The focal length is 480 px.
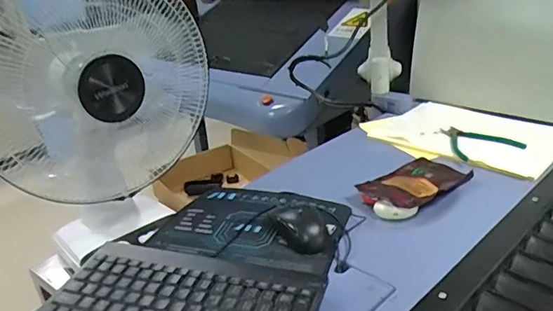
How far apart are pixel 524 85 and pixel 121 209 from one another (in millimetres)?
889

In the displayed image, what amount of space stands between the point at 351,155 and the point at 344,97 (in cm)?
89.9

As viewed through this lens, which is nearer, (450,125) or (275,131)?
(450,125)

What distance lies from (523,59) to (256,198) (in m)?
0.62

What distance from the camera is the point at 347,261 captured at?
602mm

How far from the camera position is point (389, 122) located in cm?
99.2

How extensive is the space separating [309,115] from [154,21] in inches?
30.81

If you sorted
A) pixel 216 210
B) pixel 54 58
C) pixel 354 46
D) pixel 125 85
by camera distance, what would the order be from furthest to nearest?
pixel 354 46
pixel 54 58
pixel 125 85
pixel 216 210

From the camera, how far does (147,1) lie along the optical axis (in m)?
0.96

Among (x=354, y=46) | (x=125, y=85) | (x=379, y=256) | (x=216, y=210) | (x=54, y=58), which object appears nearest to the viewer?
(x=379, y=256)

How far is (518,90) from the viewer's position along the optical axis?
0.98m

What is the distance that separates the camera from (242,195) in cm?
77.9

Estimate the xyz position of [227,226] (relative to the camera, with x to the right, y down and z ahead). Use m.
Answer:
(-0.070, 0.101, 0.687)

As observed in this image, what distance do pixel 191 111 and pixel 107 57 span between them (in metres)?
0.26

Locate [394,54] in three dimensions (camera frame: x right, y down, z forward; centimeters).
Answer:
(27.2, -23.5, 112.0)

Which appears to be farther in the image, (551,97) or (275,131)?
(275,131)

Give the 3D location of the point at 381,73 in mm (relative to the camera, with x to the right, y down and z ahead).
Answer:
(237, -185, 1092)

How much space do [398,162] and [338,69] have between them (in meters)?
0.82

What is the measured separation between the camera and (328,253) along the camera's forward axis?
0.62 metres

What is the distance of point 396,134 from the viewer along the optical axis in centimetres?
94.2

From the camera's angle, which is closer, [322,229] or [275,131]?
[322,229]

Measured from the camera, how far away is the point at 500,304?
534 mm

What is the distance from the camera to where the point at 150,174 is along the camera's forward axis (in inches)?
43.45
